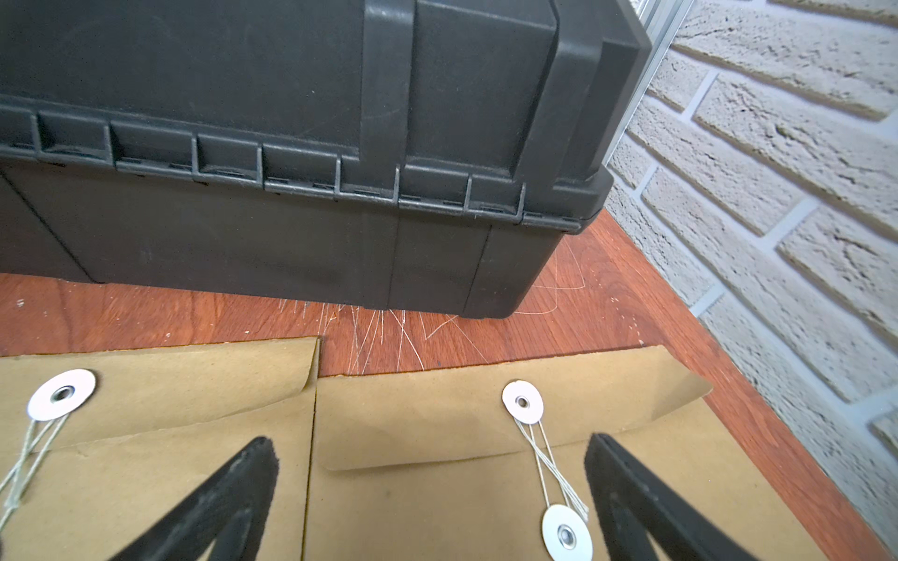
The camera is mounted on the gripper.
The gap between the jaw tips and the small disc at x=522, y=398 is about eleven centimetres.
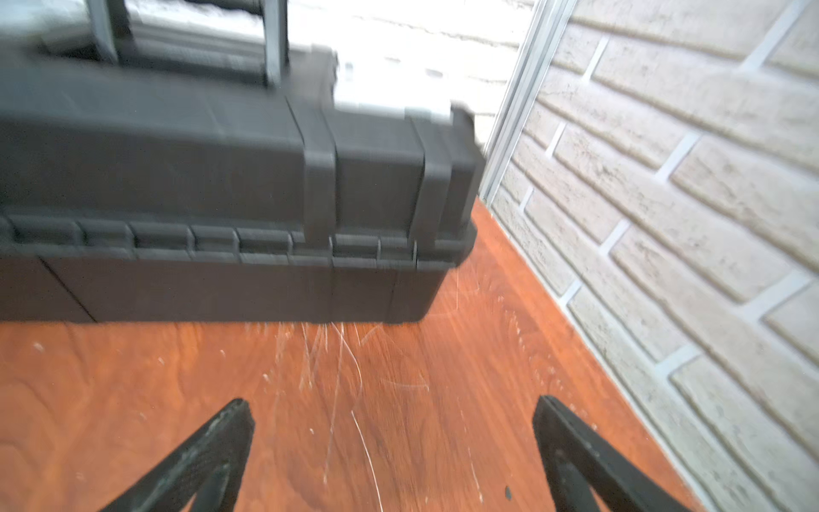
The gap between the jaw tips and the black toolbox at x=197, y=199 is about fifteen centimetres.
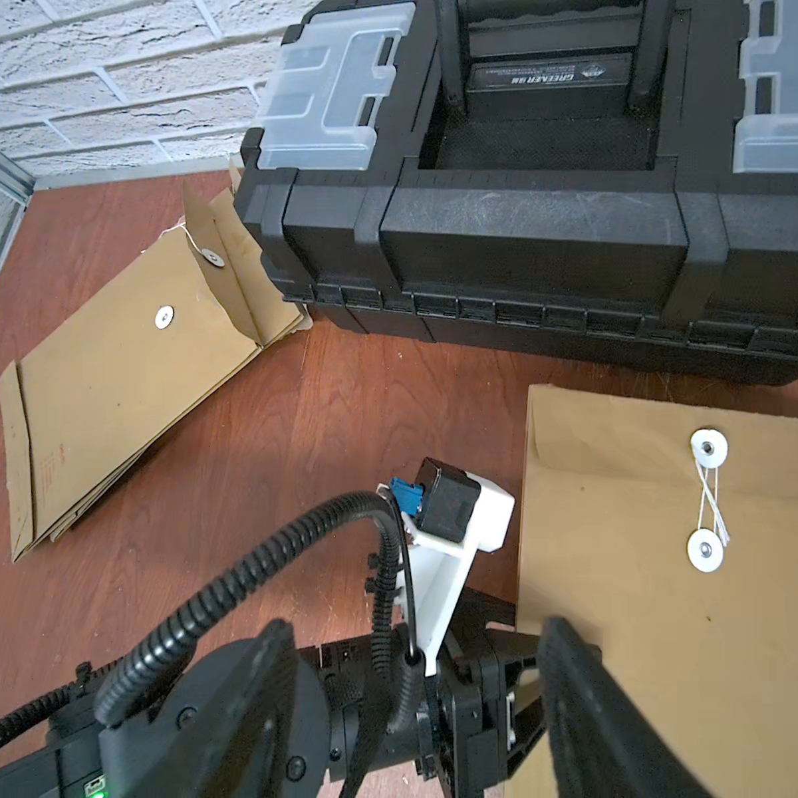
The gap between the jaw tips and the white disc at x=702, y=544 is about twenty-nine centimetres.
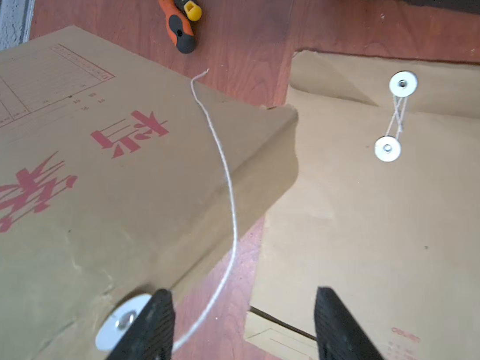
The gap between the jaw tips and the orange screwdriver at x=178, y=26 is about thirty-five centimetres.
